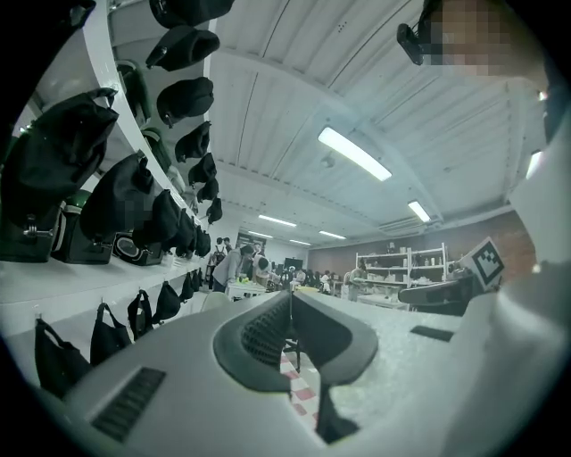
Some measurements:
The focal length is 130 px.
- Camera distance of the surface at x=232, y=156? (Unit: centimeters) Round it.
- 219 cm
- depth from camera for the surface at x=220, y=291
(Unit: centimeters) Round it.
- 205 cm
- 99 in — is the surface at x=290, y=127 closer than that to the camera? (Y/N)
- Y
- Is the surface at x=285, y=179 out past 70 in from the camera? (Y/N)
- Y
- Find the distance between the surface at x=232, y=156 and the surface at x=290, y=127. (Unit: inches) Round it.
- 48 in
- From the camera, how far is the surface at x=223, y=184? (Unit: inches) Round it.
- 122 in
